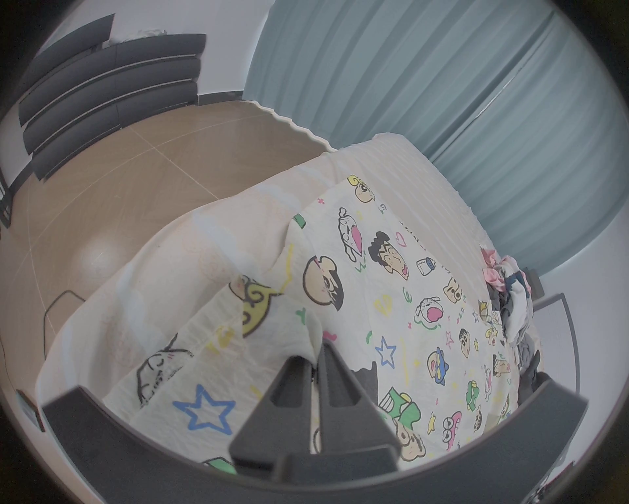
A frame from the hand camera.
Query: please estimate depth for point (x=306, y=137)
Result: ~121.3 cm
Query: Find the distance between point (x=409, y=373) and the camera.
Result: ~11.7 cm
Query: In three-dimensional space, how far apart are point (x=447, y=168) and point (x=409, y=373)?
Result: ~135.9 cm
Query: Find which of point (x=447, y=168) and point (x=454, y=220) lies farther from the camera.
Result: Point (x=447, y=168)
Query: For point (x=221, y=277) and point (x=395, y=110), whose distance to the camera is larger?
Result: Point (x=395, y=110)
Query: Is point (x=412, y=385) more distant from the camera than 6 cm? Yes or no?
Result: Yes
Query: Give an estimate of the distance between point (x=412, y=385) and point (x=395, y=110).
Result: ~137.5 cm
